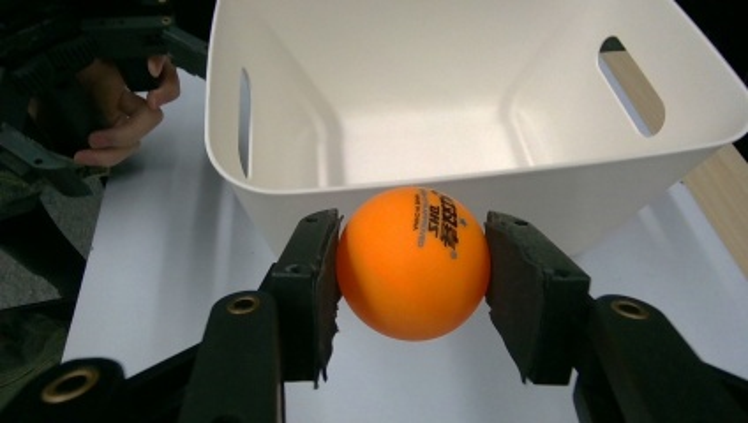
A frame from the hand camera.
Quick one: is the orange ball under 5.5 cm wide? yes
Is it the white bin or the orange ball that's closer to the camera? orange ball
